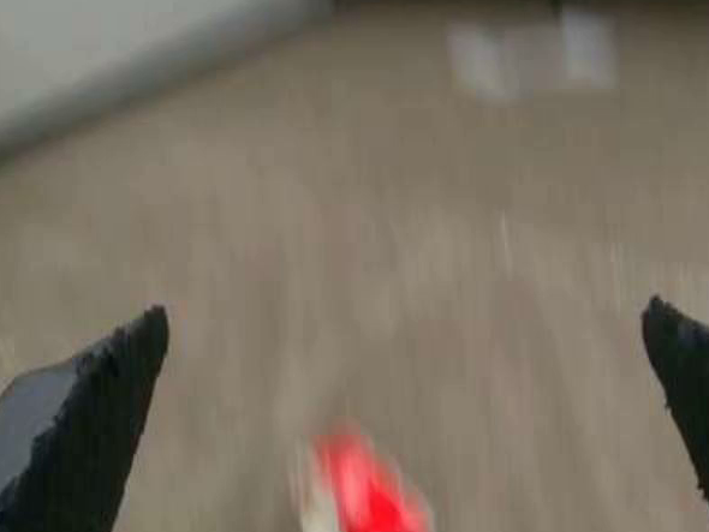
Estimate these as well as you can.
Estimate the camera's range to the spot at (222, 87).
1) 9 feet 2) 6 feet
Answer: 2
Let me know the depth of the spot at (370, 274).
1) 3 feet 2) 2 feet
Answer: 1
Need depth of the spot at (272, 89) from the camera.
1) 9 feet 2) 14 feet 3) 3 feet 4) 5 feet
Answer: 4
